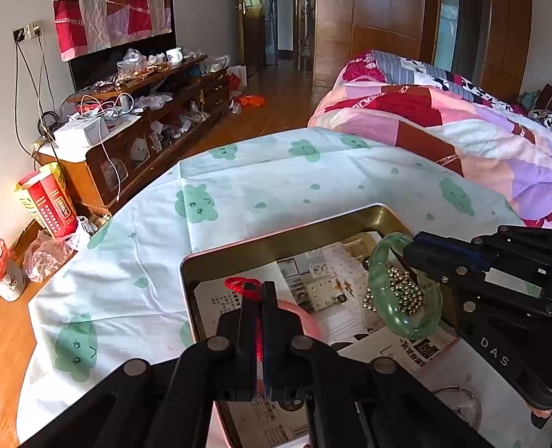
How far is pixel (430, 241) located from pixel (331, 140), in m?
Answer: Around 0.304 m
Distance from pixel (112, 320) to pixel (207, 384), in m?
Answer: Around 0.176 m
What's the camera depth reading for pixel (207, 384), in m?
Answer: Around 0.061 m
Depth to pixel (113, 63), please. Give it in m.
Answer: Around 1.086 m
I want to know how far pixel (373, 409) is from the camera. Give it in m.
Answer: Around 0.058 m
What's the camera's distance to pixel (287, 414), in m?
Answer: Around 0.153 m
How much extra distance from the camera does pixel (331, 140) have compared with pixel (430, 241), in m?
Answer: Around 0.266 m
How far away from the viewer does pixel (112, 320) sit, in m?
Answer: Around 0.185 m
